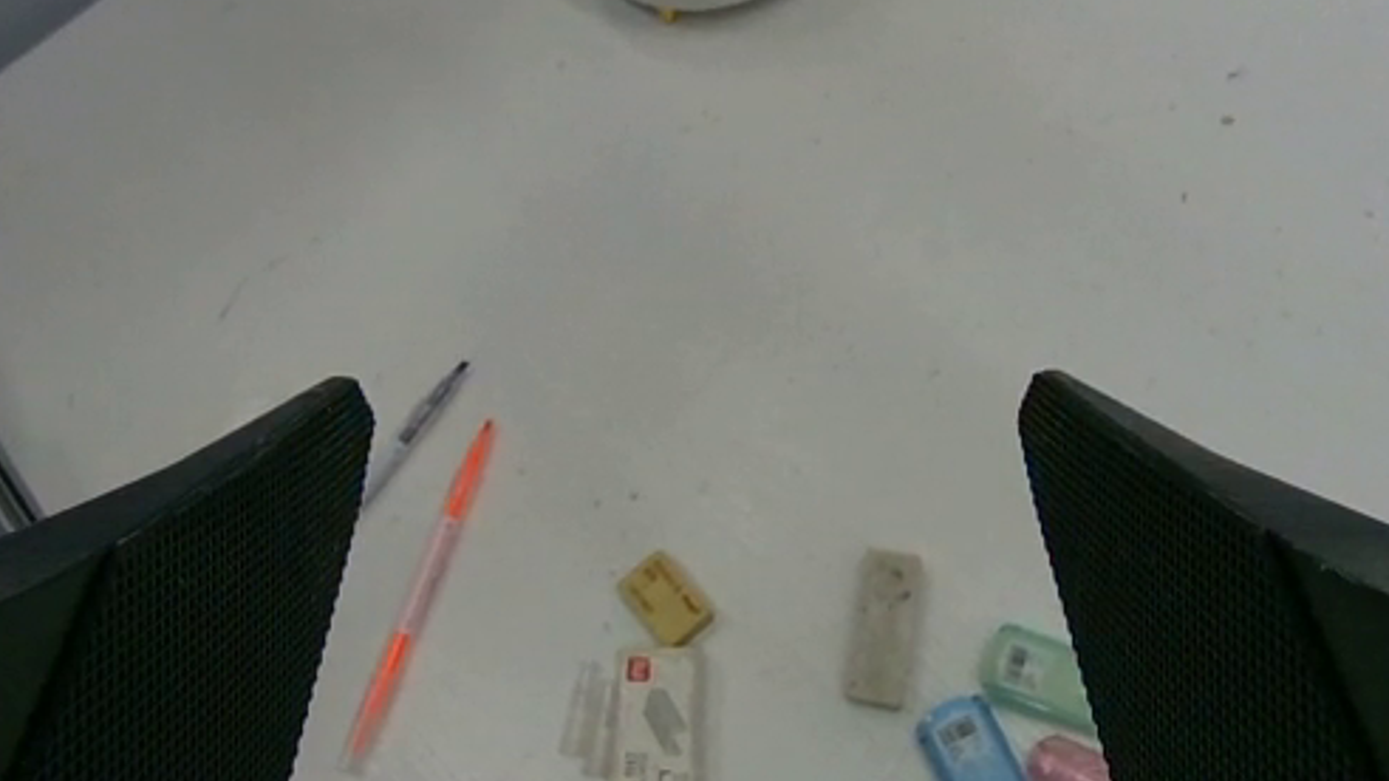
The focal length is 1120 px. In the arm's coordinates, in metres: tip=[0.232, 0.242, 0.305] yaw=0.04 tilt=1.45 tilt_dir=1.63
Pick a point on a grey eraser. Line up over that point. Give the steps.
Grey eraser: pixel (892, 581)
Where the gripper would land: (855, 739)
Error right in the image ≈ 0.018 m
Error up in the image ≈ 0.052 m
Image right, in the arm's axes = (cos(yaw), sin(yaw)) = (cos(0.04), sin(0.04)) = (0.999, 0.040)
Image up, in the arm's axes = (-sin(yaw), cos(yaw)) = (-0.040, 0.999)
Move = error right × image right + error up × image up = 0.018 × (0.999, 0.040) + 0.052 × (-0.040, 0.999) = (0.016, 0.053) m
Target = tip + move = (0.232, 0.242) + (0.016, 0.053) = (0.248, 0.295) m
Distance to move = √(0.016² + 0.053²) = 0.055 m
Lined up before moving (within 0.02 m)? 0.055 ≥ 0.02, so no
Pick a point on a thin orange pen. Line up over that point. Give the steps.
Thin orange pen: pixel (388, 672)
Where the gripper would land: (855, 739)
Error right in the image ≈ -0.178 m
Error up in the image ≈ 0.029 m
Image right, in the arm's axes = (cos(yaw), sin(yaw)) = (cos(0.04), sin(0.04)) = (0.999, 0.040)
Image up, in the arm's axes = (-sin(yaw), cos(yaw)) = (-0.040, 0.999)
Move = error right × image right + error up × image up = -0.178 × (0.999, 0.040) + 0.029 × (-0.040, 0.999) = (-0.179, 0.022) m
Target = tip + move = (0.232, 0.242) + (-0.179, 0.022) = (0.053, 0.264) m
Distance to move = √((-0.179)² + 0.022²) = 0.180 m
Lined up before moving (within 0.02 m)? 0.180 ≥ 0.02, so no
